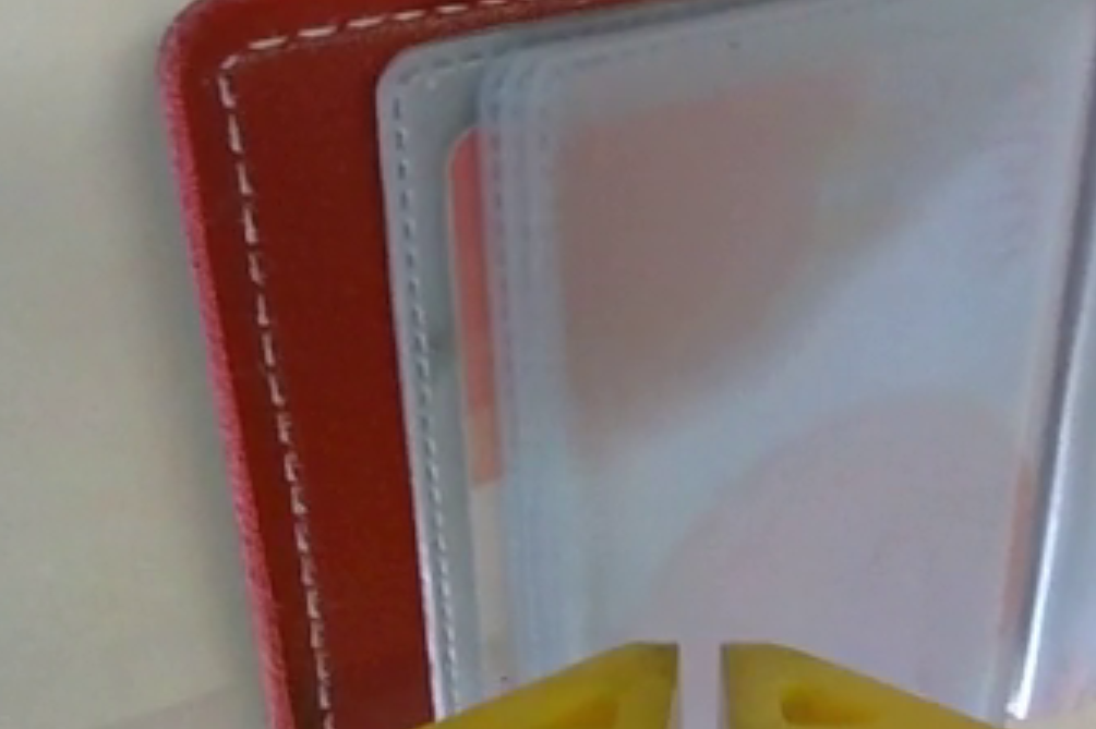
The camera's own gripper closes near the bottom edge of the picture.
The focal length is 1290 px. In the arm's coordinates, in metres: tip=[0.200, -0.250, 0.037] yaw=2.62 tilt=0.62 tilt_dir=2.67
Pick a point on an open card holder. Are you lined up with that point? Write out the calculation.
Open card holder: at (286, 266)
Where the gripper would land, going straight down: (592, 598)
Offset right in the picture ≈ -0.020 m
Offset up in the picture ≈ 0.035 m
Picture right, in the arm's axes = (cos(yaw), sin(yaw)) = (cos(2.62), sin(2.62)) = (-0.867, 0.498)
Picture up, in the arm's axes = (-sin(yaw), cos(yaw)) = (-0.498, -0.867)
Move = offset right × picture right + offset up × picture up = -0.020 × (-0.867, 0.498) + 0.035 × (-0.498, -0.867) = (0.000, -0.040) m
Target = tip + move = (0.200, -0.250) + (0.000, -0.040) = (0.200, -0.290) m
Distance to move = √(0.000² + (-0.040)²) = 0.040 m
Lined up (within 0.02 m)? 0.040 ≥ 0.02, so no
